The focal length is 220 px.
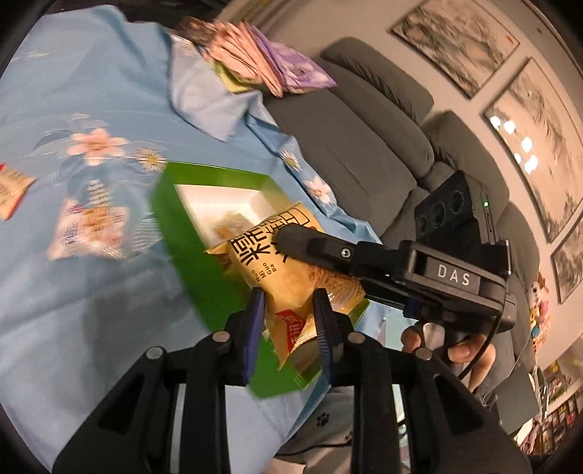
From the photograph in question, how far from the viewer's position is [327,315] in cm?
9.5

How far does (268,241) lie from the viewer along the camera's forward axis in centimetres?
12.4

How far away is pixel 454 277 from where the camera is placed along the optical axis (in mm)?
76

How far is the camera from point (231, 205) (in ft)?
1.202

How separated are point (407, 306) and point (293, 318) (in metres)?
0.104

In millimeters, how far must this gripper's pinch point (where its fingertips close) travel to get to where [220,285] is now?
74

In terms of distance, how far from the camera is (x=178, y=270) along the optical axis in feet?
0.713

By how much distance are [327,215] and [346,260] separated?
1.845 ft

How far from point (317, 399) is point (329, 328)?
0.692 ft

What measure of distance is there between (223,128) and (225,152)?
0.275 ft

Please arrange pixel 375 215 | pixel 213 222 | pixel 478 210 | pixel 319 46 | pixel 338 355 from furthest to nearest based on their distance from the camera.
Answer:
1. pixel 319 46
2. pixel 375 215
3. pixel 213 222
4. pixel 478 210
5. pixel 338 355

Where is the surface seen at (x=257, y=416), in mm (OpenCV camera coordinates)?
(-34, 174, 167)

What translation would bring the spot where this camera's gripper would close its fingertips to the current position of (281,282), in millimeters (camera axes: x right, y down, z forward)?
(-5, -11, -12)

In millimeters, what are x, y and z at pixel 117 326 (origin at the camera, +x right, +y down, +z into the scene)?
(-153, 78, 142)

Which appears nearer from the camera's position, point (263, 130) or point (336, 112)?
point (263, 130)

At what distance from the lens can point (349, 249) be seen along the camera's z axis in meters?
0.111

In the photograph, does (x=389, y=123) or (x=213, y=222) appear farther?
(x=389, y=123)

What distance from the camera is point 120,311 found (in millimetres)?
153

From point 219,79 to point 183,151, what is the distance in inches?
11.25

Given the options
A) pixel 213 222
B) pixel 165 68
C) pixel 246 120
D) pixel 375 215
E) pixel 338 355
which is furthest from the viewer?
pixel 375 215

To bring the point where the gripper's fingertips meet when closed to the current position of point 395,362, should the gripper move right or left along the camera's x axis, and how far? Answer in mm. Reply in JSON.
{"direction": "right", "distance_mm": 37}

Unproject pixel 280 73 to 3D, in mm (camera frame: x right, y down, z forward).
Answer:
(-36, -528, 578)

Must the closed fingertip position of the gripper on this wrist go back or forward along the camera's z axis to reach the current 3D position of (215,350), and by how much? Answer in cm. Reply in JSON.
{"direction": "back", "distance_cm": 6.2}

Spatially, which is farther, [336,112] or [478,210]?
[336,112]

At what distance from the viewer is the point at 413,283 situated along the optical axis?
82 mm

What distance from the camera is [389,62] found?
726 mm

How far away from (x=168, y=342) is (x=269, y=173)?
1.554ft
